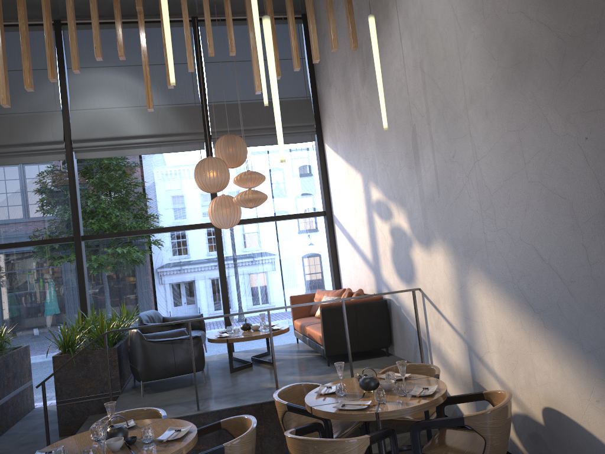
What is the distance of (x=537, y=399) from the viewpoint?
12.0 ft

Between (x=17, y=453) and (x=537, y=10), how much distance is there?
6198mm

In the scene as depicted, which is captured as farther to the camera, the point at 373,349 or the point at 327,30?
the point at 327,30

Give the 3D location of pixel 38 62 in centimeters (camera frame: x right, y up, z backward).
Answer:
(-400, 249, -792)

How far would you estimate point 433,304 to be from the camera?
5166mm

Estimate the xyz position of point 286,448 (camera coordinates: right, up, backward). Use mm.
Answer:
(-149, -2112, -4987)

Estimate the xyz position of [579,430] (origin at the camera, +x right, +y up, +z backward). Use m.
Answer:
(1.73, -1.27, -3.27)

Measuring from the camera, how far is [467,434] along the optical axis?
382 cm

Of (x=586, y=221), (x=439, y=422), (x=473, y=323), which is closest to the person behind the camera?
(x=586, y=221)

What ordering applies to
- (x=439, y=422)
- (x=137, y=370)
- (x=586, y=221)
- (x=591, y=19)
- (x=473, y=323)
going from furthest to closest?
(x=137, y=370), (x=473, y=323), (x=439, y=422), (x=586, y=221), (x=591, y=19)

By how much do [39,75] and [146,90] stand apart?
11.5ft

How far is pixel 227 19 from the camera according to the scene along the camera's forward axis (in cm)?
566

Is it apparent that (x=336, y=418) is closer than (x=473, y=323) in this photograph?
Yes

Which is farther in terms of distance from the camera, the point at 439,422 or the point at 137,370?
the point at 137,370

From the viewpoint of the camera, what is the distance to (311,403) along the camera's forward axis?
3.94m

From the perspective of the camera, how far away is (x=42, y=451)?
350 centimetres

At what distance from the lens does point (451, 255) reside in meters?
4.70

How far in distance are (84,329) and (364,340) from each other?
11.4 ft

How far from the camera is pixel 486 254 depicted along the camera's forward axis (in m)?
4.12

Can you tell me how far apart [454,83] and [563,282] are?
1.89 metres

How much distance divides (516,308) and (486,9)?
2170 mm

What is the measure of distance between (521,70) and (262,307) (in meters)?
5.87

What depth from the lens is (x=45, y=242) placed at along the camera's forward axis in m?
7.76
